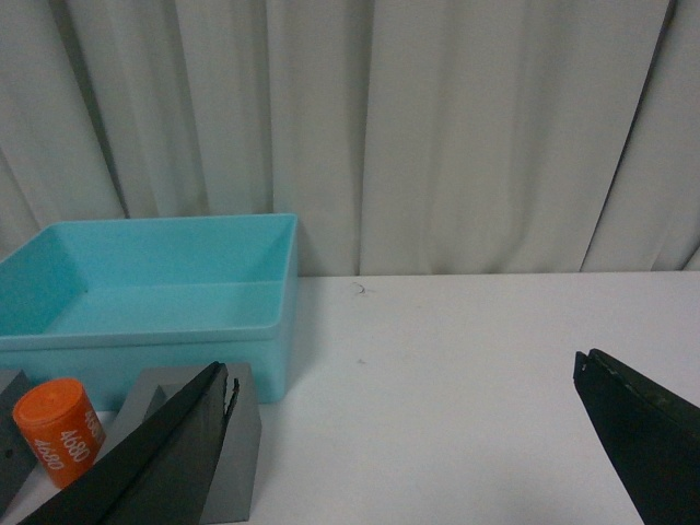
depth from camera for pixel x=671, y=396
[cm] Depth: 7.9 cm.
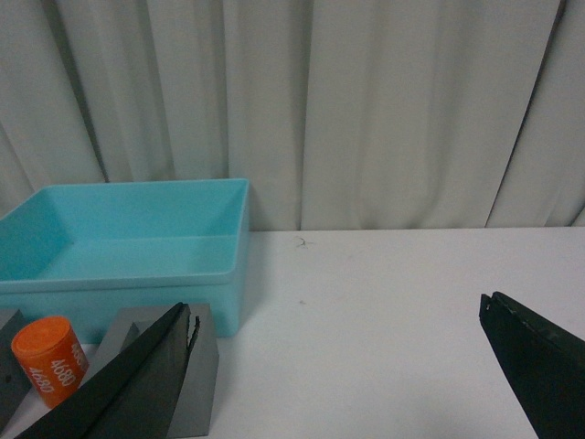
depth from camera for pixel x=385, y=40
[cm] Depth: 46.2 cm.
